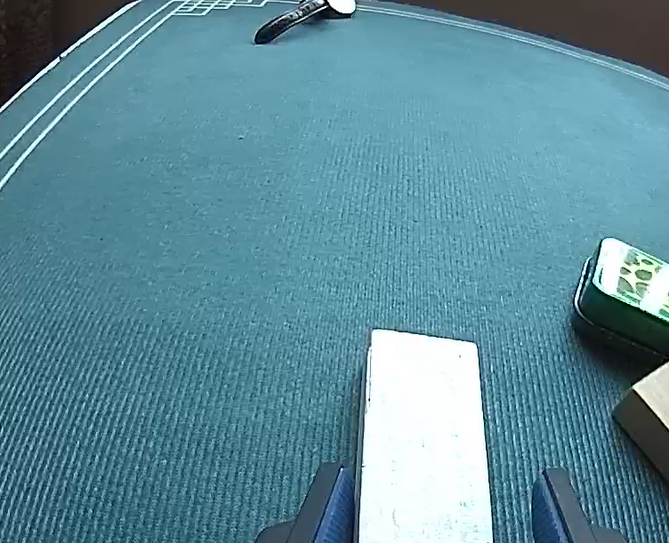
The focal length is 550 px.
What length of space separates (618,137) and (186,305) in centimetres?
28.9

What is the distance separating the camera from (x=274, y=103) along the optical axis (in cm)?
27.8

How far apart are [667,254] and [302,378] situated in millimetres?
182

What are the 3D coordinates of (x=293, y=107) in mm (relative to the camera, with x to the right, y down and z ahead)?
(-23, -84, 276)

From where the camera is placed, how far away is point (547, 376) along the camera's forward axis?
161 mm

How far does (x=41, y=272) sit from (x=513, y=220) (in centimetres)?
18.5

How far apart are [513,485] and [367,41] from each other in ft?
1.076

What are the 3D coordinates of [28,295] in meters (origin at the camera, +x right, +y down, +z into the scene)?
(-0.104, 0.005, 0.165)

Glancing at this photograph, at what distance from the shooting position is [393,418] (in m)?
0.124

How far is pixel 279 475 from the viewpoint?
0.424 feet

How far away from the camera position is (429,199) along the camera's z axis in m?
0.225

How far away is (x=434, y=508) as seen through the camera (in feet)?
0.350

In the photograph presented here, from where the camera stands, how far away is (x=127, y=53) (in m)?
0.324

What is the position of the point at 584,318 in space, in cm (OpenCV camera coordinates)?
(8.4, 1.5, 17.2)

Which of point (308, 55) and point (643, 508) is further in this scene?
point (308, 55)

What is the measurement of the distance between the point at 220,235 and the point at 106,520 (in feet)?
0.352

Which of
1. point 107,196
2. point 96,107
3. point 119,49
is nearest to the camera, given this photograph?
point 107,196

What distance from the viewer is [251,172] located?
22.6 cm

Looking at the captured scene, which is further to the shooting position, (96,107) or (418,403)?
(96,107)

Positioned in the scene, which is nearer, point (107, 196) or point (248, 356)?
point (248, 356)

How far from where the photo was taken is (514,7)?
1.976 feet

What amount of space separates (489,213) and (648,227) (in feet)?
0.290

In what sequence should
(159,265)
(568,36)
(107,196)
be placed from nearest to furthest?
(159,265)
(107,196)
(568,36)
